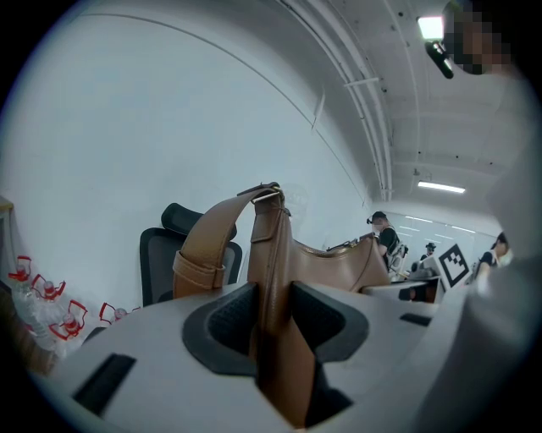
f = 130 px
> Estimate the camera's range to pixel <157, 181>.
49.0 centimeters
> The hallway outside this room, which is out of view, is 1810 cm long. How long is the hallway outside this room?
The hallway is 1810 cm long.
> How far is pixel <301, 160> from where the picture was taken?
113.9 centimeters
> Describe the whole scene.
A gripper with black fingers is close around part of a brown bag in a room with plain pale walls. A black office chair stands behind it, with clear plastic containers with red handles on the left. A few people are in the background on the right, under ceiling lights.
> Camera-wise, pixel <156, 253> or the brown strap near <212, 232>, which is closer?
the brown strap near <212, 232>
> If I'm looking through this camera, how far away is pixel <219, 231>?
8.5 centimeters
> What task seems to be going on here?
The gripper seems to be grasping or handling a brown bag by its strap.
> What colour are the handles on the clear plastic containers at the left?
Red
